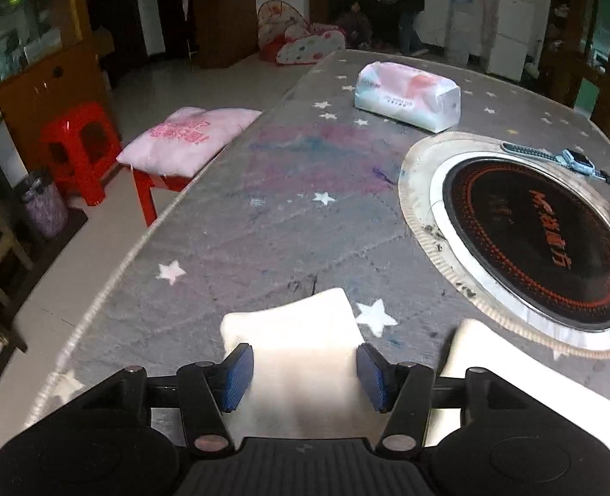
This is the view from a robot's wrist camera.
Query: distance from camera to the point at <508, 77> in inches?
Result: 120.5
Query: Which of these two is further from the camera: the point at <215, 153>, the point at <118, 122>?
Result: point at <118, 122>
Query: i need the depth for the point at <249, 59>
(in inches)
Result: 121.0
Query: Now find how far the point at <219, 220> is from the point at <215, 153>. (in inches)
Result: 19.1
